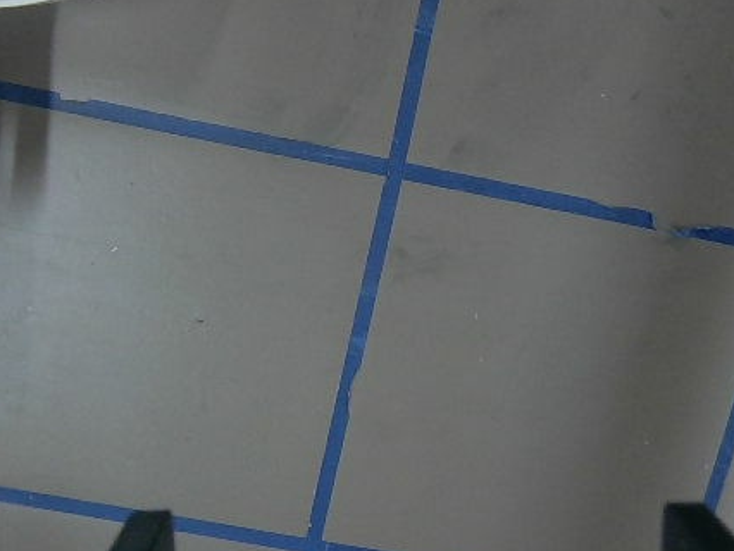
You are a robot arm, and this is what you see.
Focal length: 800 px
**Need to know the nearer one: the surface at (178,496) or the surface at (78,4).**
the surface at (78,4)

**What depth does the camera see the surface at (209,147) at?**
43.9 cm

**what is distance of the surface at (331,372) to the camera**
47.2 cm

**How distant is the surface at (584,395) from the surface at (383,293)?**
13.7 cm

